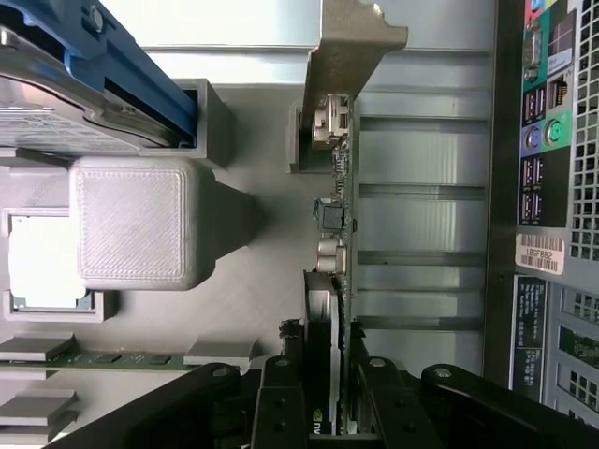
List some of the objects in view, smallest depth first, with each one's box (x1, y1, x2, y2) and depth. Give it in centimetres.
gray plastic block: [139, 80, 235, 168], 18.6 cm
gray plastic block: [0, 369, 57, 381], 19.5 cm
gray plastic block: [183, 340, 253, 369], 20.0 cm
gray plastic block: [0, 148, 69, 168], 20.1 cm
gray plastic block: [0, 332, 75, 362], 20.4 cm
gray plastic block: [0, 390, 77, 427], 20.6 cm
gray plastic block: [2, 291, 118, 324], 20.7 cm

